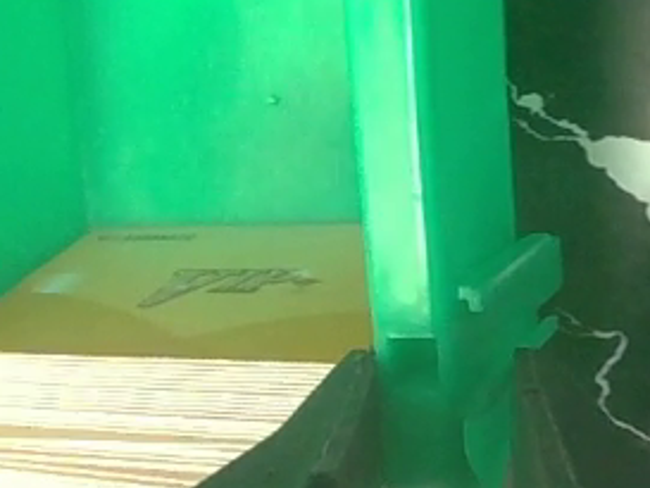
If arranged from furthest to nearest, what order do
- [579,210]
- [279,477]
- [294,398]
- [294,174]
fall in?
[294,174], [579,210], [294,398], [279,477]

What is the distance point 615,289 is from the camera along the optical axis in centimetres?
19.5

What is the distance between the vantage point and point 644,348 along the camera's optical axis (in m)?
0.194

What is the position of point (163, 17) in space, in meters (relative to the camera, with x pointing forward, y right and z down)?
(0.228, -0.034, -0.049)

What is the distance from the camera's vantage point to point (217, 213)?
0.229 metres

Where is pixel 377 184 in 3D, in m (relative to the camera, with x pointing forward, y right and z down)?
(0.134, 0.007, -0.008)

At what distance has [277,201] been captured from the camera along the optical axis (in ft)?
0.730

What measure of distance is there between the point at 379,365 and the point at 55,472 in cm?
7.7

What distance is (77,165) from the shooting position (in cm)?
23.9

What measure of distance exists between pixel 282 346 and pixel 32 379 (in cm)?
4.6

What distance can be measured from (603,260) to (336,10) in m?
0.073

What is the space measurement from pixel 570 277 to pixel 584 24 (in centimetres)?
4.9

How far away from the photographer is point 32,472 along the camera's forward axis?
0.622ft

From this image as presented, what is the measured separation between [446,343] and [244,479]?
0.047 meters

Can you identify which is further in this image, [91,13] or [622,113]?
[91,13]

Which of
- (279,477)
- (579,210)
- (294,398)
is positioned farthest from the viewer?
(579,210)

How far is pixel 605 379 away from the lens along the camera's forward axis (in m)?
0.199

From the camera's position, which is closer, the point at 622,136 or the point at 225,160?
the point at 622,136

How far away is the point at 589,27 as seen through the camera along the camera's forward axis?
19.1cm

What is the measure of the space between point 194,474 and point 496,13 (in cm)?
9.2

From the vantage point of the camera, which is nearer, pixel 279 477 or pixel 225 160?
pixel 279 477

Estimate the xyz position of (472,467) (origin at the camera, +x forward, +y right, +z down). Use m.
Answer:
(0.143, 0.021, 0.031)

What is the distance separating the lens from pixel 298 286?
0.194 meters
